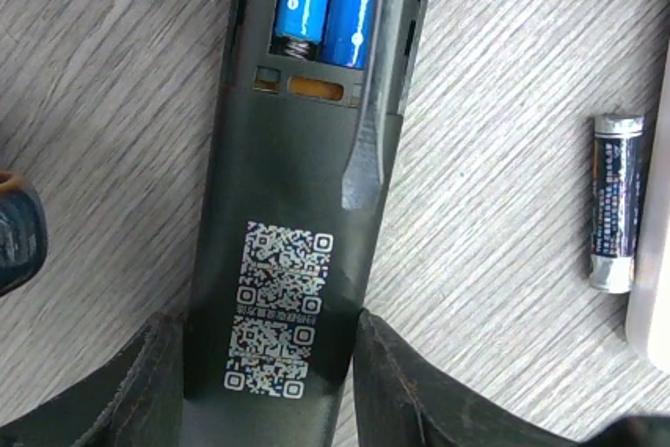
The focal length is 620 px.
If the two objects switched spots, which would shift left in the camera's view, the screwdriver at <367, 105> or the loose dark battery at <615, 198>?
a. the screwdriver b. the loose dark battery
b.
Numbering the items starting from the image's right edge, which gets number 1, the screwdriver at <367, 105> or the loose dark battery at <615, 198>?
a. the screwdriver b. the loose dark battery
b.
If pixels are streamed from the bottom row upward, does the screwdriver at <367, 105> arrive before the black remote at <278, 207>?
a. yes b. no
b.
